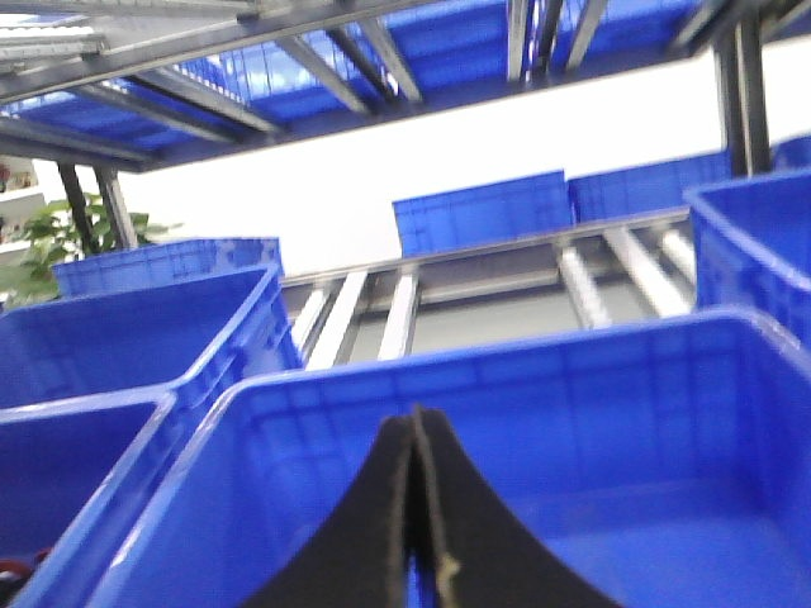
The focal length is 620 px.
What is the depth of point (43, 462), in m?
0.59
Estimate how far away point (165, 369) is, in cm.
92.6
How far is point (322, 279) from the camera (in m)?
1.22
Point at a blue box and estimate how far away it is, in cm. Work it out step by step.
Location: (527, 205)
Edge pixels: (398, 230), (567, 199)
Apparent size = sqrt((567 - 398)^2 + (230 - 199)^2) = 172 px
True size ≈ 41.9 cm
Distance = focal length * true size / apparent size = 620 * 41.9 / 172 = 151.0 cm
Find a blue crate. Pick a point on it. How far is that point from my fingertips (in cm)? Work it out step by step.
Where the fingertips would meet: pixel (417, 460), depth ≈ 11.7 cm
Blue crate: pixel (170, 262), depth ≈ 164.3 cm
Ahead = object depth - fingertip depth = 164.3 - 11.7 = 152.6 cm
Right of the fingertips ≈ -60.9 cm
Down from the fingertips ≈ -10.2 cm
Distance = sqrt(ahead^2 + right^2 + down^2) = sqrt(152.6^2 + (-60.9)^2 + (-10.2)^2) = 164.6 cm
